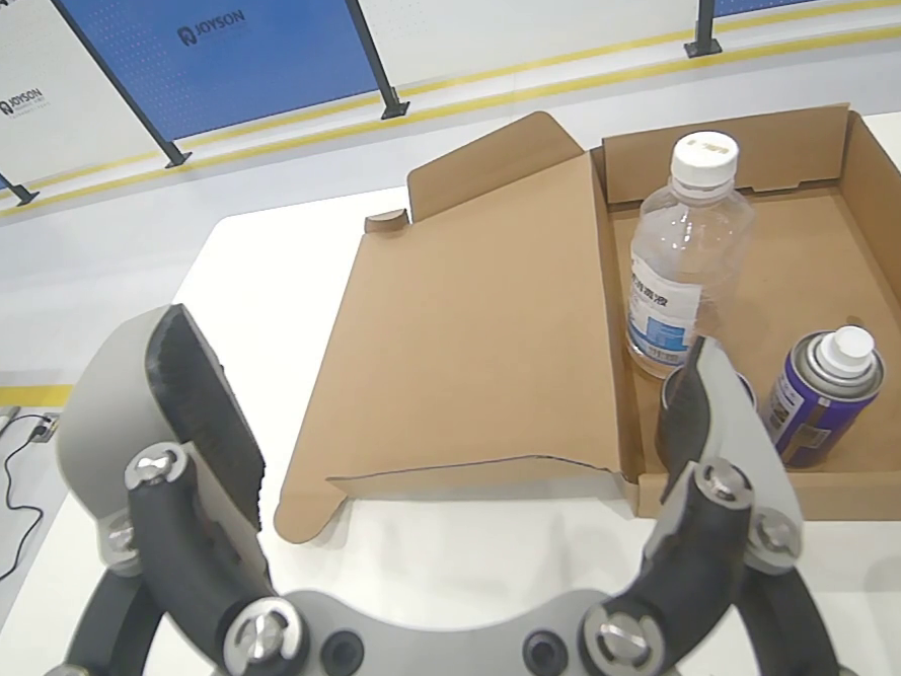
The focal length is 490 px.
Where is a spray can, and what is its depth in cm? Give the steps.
Position in the image: (833, 374)
Edges: (785, 363), (853, 420)
Size in the image = √((853 − 785)² + (420 − 363)²) = 89 px
Real size ≈ 4.4 cm
Distance = focal length × real size ÷ size in the image = 490 × 4.4 ÷ 89 = 24.2 cm
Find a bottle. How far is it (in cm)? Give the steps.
Position in the image: (693, 229)
Edges: (633, 239), (737, 269)
Size in the image = √((737 − 633)² + (269 − 239)²) = 108 px
Real size ≈ 5.8 cm
Distance = focal length × real size ÷ size in the image = 490 × 5.8 ÷ 108 = 26.3 cm
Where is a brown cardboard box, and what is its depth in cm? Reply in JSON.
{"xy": [477, 359], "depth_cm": 37.2}
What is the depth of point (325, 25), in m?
2.25
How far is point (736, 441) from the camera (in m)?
0.09
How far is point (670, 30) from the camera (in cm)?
209.5
